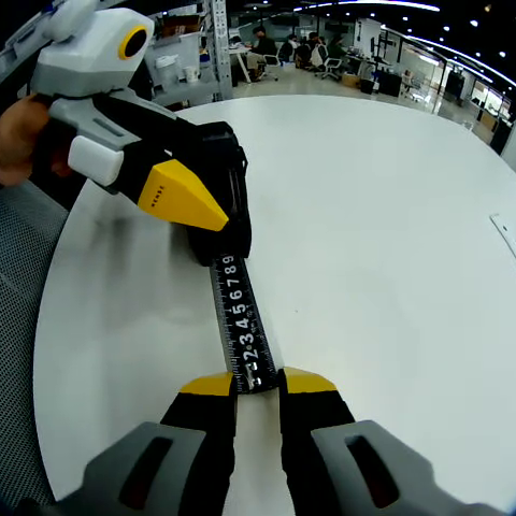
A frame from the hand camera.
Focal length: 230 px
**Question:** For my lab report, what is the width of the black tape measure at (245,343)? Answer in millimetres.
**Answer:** 24 mm

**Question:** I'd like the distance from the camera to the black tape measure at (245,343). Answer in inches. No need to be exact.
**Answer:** 5 in

